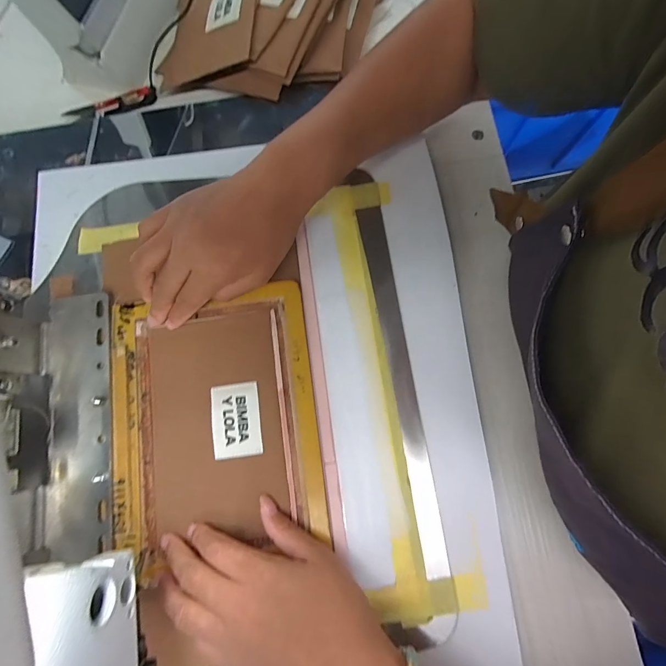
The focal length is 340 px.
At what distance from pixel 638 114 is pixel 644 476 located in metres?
0.18

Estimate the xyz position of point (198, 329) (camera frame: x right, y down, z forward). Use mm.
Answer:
(-119, -3, 304)

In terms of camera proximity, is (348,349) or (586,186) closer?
(586,186)

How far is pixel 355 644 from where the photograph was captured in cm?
21.1

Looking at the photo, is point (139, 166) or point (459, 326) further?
point (139, 166)

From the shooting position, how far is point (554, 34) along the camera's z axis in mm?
211

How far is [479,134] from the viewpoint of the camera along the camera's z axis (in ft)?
1.17

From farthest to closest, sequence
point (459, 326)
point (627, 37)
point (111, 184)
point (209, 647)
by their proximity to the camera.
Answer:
point (111, 184)
point (459, 326)
point (209, 647)
point (627, 37)

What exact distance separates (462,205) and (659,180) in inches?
7.36

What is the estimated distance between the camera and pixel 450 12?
26.0 cm

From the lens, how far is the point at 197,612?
22.4cm

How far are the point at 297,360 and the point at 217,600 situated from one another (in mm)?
172

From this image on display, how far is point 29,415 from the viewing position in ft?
0.97

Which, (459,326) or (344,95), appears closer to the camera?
(344,95)

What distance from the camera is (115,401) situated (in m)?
0.29

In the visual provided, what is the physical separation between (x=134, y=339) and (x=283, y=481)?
179mm

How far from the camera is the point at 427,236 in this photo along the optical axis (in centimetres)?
31.7

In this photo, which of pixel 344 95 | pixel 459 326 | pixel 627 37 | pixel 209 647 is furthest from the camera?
pixel 459 326

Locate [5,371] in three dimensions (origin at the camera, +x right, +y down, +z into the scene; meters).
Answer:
(-0.249, 0.029, 0.261)

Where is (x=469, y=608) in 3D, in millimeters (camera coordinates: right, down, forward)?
(104, 209, 260)

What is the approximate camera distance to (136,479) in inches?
11.08

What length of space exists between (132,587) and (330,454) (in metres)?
0.15

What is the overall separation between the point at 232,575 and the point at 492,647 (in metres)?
0.20
